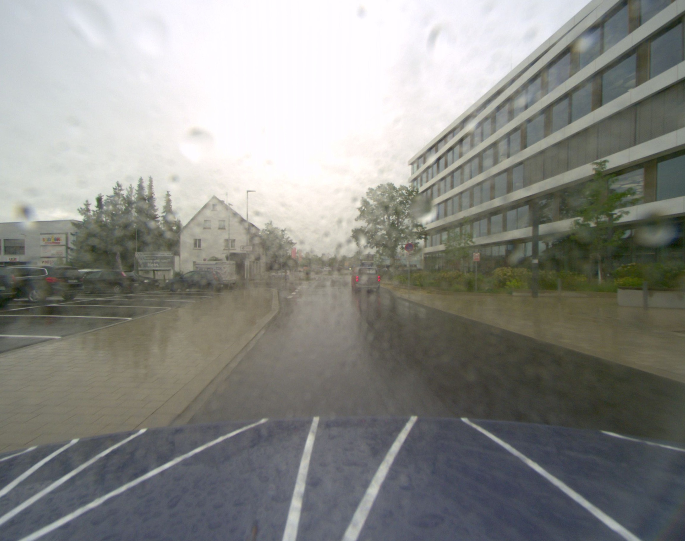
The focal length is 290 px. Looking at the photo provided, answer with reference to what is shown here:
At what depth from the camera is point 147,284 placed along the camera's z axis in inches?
731

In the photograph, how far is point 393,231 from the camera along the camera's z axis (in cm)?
3957

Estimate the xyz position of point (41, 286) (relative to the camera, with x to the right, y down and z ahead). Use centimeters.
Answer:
(-1266, 66, 1097)

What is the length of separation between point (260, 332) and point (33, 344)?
4876 mm

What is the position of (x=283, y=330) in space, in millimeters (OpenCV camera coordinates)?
(-1748, 1726, 8179)

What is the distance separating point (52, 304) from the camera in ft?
38.4

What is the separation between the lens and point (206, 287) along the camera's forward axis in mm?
18451

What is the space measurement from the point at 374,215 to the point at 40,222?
202ft

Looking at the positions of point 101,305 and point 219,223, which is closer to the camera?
point 101,305

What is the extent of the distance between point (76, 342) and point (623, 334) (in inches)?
494

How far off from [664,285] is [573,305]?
333cm

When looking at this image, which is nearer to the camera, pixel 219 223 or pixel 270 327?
pixel 270 327

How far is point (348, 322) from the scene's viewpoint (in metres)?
9.48

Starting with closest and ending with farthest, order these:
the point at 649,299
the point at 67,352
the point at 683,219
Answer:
the point at 67,352
the point at 649,299
the point at 683,219

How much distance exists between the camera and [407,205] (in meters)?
45.4

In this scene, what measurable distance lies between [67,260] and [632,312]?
7080cm

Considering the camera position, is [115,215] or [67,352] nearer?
[67,352]

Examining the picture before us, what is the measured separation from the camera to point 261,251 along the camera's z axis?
48.7 meters

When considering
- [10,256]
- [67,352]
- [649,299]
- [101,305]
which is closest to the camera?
[67,352]

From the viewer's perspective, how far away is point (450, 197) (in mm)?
50740

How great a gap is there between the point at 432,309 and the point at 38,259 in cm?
7166

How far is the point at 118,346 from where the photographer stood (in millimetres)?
5836

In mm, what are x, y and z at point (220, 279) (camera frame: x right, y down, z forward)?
(-8336, 634, 18918)
